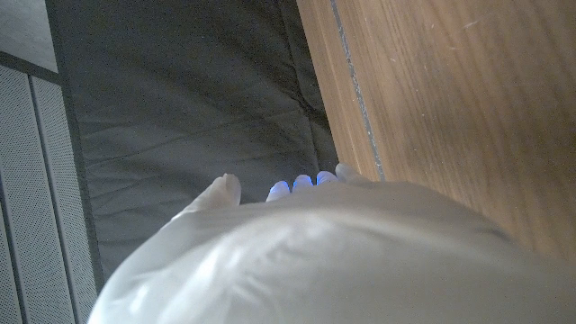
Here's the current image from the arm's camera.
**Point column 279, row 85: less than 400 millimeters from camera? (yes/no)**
no

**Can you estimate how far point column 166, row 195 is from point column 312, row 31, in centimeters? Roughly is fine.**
58 centimeters

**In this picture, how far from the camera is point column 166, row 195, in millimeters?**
612 millimeters

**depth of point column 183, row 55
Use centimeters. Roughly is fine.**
62 centimeters

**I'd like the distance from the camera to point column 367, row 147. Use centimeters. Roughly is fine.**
31 centimeters

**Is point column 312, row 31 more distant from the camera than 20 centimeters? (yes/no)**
yes

